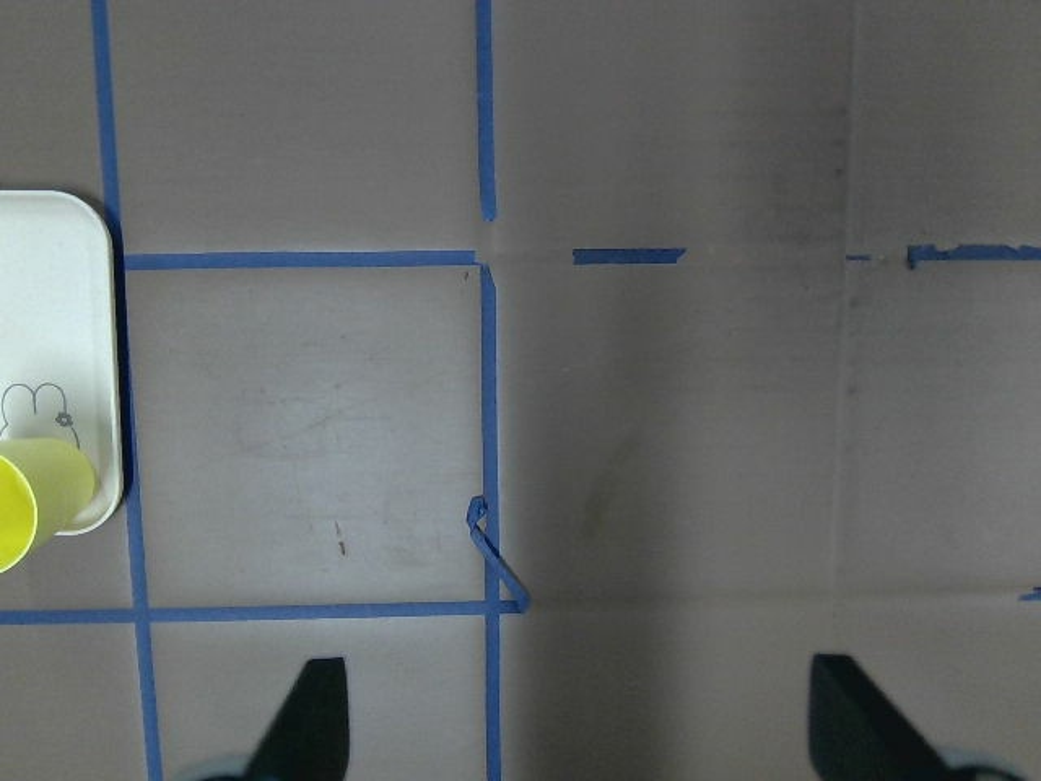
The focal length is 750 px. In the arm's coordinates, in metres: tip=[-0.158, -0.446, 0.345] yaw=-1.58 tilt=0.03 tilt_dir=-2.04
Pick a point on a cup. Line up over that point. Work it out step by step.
Cup: at (49, 480)
Where the gripper would land: (530, 417)
Error right in the picture ≈ -0.283 m
Error up in the picture ≈ -0.025 m
Picture right, in the arm's axes = (cos(yaw), sin(yaw)) = (cos(-1.58), sin(-1.58)) = (-0.009, -1.000)
Picture up, in the arm's axes = (-sin(yaw), cos(yaw)) = (1.000, -0.009)
Move = error right × picture right + error up × picture up = -0.283 × (-0.009, -1.000) + (-0.025) × (1.000, -0.009) = (-0.022, 0.283) m
New position = tip + move = (-0.158, -0.446) + (-0.022, 0.283) = (-0.180, -0.163) m
Length of the move = √((-0.022)² + 0.283²) = 0.284 m
Lined up already (within 0.02 m)? 0.284 ≥ 0.02, so no
